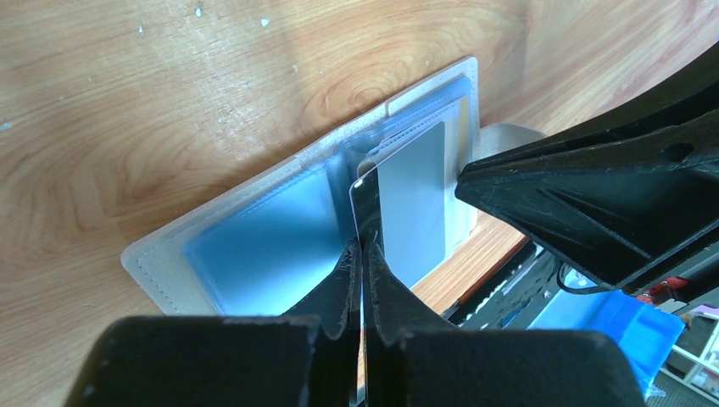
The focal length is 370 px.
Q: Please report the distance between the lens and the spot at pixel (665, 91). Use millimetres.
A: 138 mm
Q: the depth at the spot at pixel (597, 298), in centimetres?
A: 61.7 cm
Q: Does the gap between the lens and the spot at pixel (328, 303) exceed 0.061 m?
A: yes
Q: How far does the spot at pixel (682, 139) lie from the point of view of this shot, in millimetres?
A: 119 mm
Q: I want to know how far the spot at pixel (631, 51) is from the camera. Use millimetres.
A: 293 mm
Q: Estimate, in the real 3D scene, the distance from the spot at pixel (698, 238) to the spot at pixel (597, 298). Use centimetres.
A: 57.8 cm
